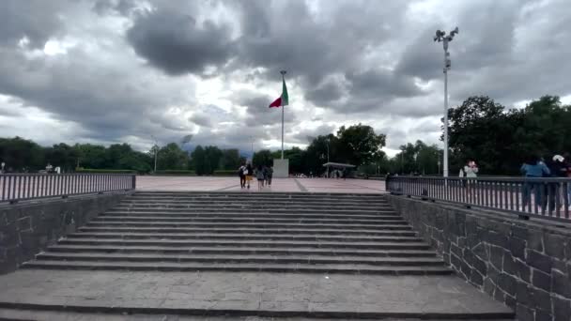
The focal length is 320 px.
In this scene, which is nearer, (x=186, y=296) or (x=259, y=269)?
(x=186, y=296)

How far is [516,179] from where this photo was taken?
4887mm

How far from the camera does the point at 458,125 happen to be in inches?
1372

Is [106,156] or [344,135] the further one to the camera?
[106,156]

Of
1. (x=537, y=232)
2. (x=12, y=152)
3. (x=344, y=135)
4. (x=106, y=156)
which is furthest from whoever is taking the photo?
(x=106, y=156)

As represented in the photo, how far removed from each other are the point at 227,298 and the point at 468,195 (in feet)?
16.1

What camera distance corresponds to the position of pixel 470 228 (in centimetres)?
584

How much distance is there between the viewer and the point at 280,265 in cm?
676

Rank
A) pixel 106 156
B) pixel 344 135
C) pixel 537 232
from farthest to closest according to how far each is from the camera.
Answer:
1. pixel 106 156
2. pixel 344 135
3. pixel 537 232

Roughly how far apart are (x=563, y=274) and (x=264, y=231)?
601cm

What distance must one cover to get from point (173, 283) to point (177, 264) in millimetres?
979

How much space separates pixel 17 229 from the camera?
6164 mm

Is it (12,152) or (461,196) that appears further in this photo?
(12,152)

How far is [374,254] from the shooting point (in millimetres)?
7273

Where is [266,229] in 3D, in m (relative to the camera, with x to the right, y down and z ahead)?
(-0.51, 1.81, 8.44)

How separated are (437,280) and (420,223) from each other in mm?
2030

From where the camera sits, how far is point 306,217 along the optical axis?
9289 mm

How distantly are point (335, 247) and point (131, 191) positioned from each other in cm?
733

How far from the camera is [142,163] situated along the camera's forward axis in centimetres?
7788

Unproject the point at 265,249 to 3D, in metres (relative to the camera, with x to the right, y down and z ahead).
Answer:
(-0.46, 2.04, 7.39)

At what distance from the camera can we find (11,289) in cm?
531

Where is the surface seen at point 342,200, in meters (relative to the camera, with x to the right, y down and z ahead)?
(1.88, 1.32, 10.62)

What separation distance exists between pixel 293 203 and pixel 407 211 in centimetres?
343
